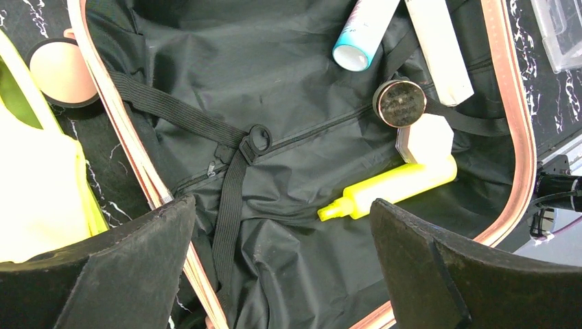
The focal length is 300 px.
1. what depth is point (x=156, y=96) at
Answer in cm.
26.4
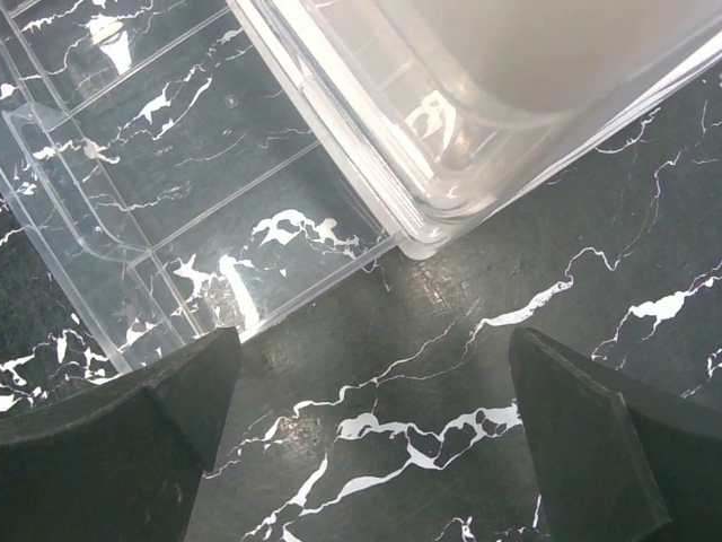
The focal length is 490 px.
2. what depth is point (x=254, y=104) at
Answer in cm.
25.3
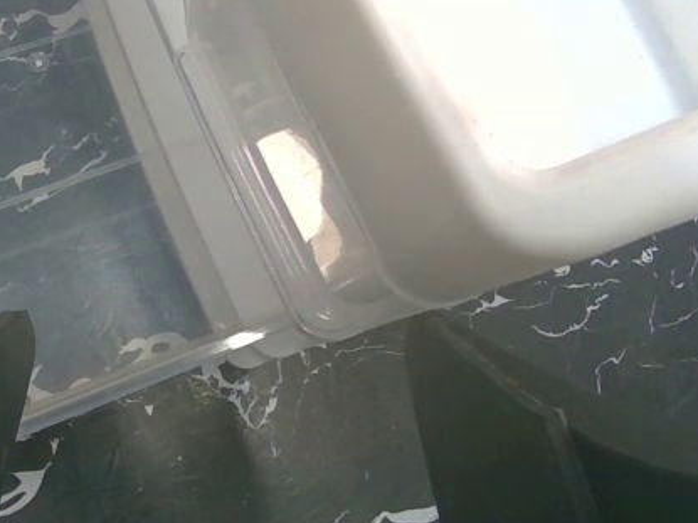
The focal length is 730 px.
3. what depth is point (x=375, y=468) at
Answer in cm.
30.4
